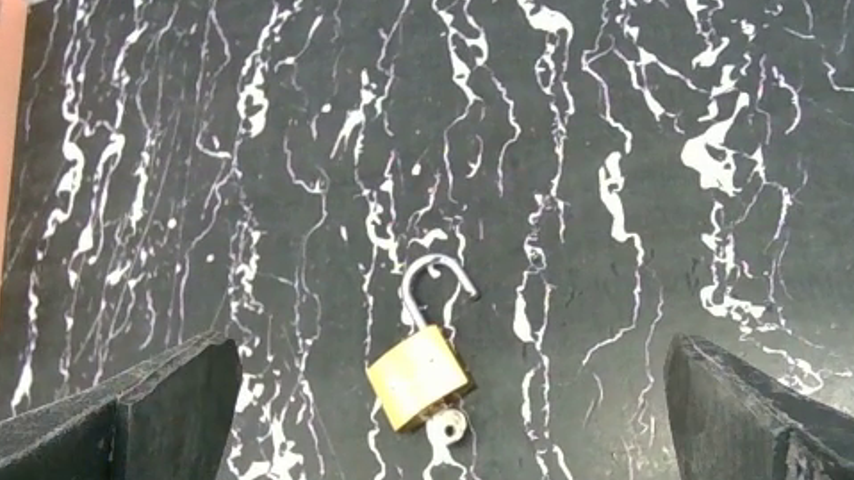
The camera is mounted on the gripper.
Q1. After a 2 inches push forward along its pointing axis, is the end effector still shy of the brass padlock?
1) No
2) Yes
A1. 2)

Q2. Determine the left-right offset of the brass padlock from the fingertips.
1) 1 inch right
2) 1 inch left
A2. 2)

